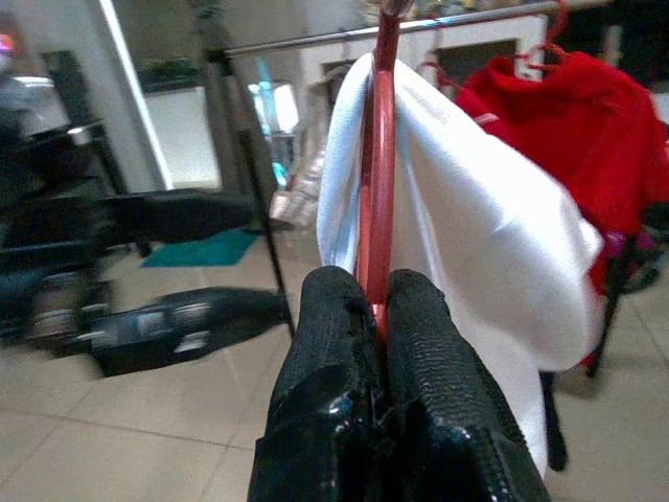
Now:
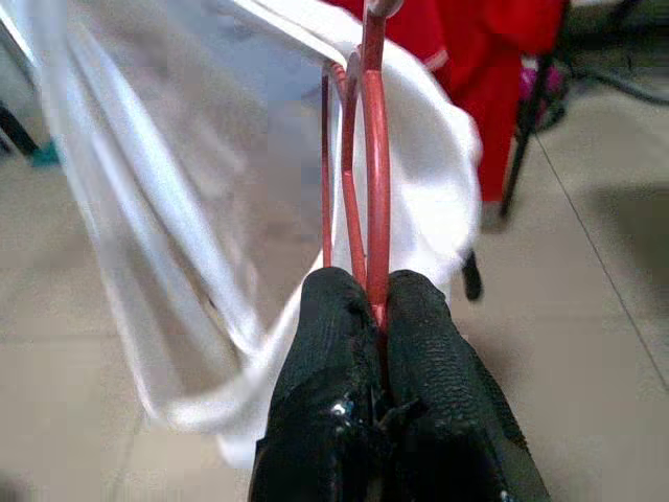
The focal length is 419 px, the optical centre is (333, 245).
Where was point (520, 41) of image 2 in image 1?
[605, 212]
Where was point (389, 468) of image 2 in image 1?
on the gripper
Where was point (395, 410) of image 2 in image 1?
on the gripper
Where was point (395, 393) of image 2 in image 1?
on the gripper
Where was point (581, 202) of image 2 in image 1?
out of view
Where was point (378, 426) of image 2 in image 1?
on the gripper
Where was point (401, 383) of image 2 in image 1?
on the gripper
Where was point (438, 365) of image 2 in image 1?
on the gripper
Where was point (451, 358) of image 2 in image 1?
on the gripper
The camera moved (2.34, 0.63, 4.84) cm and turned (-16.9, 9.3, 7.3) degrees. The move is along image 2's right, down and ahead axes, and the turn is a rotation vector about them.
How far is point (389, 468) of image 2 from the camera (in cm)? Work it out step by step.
Same point in image 1: it moves with the camera, so can't triangulate
Depth by eye ≈ 6.0 cm
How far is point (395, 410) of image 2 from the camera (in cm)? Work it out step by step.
Same point in image 1: it moves with the camera, so can't triangulate
Depth by eye ≈ 6.2 cm
